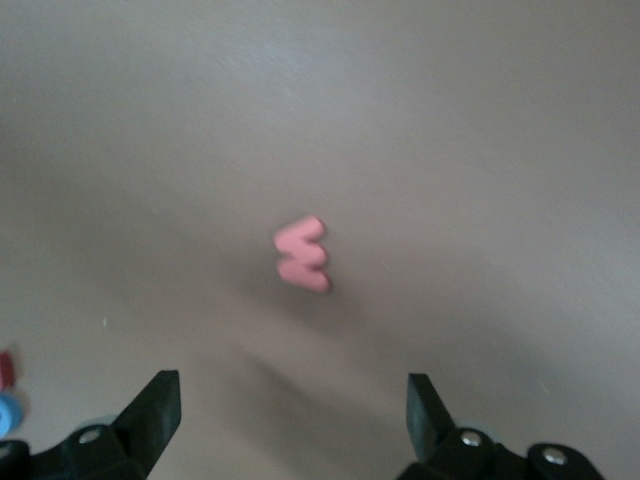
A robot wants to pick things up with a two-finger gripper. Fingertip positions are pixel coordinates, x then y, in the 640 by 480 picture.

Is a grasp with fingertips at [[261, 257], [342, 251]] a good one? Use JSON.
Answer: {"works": true}

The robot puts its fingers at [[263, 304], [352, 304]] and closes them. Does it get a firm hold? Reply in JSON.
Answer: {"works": false, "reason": "misses"}

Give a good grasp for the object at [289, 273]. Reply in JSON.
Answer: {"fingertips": [[257, 256], [346, 248]]}

